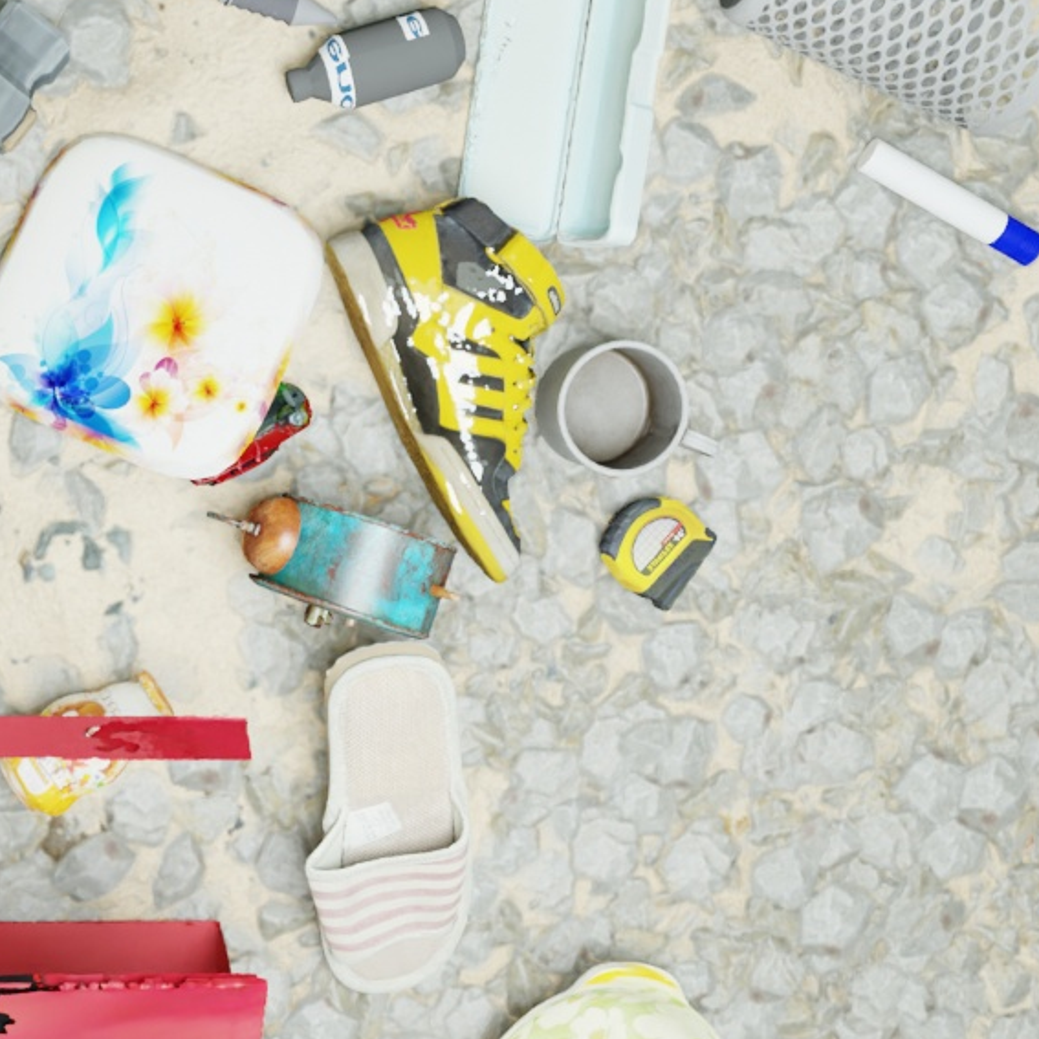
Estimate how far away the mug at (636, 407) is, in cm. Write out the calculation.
Edge pixels: (545, 439), (713, 441)
Real span ≈ 10.7 cm
Span in the image = √((713 - 545)² + (441 - 439)²) = 168 px
Focal length ≈ 1680 px
Depth = focal length × real span / span in the image = 1680 × 10.7 / 168 = 107.0 cm
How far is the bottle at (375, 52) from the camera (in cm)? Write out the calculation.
Edge pixels: (287, 87), (463, 37)
Real span ≈ 11.3 cm
Span in the image = √((463 - 287)² + (87 - 37)²) = 183 px
Depth = focal length × real span / span in the image = 1680 × 11.3 / 183 = 103.7 cm
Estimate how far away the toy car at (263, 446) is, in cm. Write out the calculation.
Edge pixels: (295, 384), (204, 485)
Real span ≈ 8.6 cm
Span in the image = √((295 - 204)² + (485 - 384)²) = 136 px
Depth = focal length × real span / span in the image = 1680 × 8.6 / 136 = 106.2 cm
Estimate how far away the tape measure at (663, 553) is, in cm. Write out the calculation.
Edge pixels: (680, 500), (621, 586)
Real span ≈ 6.8 cm
Span in the image = √((680 - 621)² + (586 - 500)²) = 104 px
Depth = focal length × real span / span in the image = 1680 × 6.8 / 104 = 109.8 cm
